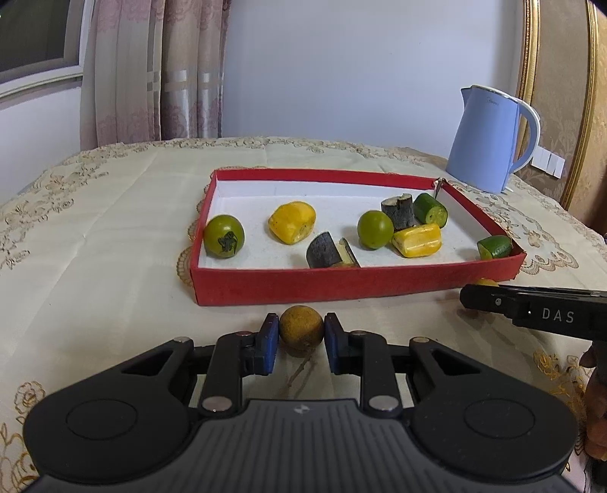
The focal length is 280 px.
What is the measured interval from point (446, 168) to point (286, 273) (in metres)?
0.586

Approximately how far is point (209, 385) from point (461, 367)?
0.075 metres

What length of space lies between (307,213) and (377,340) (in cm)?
17.8

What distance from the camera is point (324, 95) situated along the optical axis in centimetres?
108.1

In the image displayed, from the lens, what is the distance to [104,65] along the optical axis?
0.533 m

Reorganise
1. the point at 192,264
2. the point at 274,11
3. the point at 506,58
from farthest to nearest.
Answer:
the point at 274,11
the point at 506,58
the point at 192,264

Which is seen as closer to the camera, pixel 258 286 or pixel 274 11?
pixel 258 286

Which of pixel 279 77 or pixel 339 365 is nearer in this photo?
pixel 339 365

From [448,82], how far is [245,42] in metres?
0.901

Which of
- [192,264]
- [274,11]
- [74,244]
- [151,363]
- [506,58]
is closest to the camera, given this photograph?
[151,363]

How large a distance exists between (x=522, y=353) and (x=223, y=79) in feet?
4.673

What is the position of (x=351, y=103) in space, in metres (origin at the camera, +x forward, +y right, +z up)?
(1.073, 0.211, 0.635)

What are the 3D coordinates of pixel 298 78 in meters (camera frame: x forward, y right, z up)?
(1.067, -0.014, 0.759)

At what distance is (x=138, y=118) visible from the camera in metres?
0.675

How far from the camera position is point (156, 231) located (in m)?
0.259

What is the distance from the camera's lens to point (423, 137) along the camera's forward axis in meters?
1.073

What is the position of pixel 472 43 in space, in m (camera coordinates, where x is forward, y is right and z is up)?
(0.744, 0.684, 0.846)

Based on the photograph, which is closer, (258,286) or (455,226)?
(258,286)

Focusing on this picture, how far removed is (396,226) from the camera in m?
0.284

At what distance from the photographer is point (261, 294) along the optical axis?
0.613 feet

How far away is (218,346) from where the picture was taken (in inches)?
3.49

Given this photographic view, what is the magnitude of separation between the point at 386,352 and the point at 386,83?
3.960 feet

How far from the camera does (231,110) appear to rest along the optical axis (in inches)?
47.15
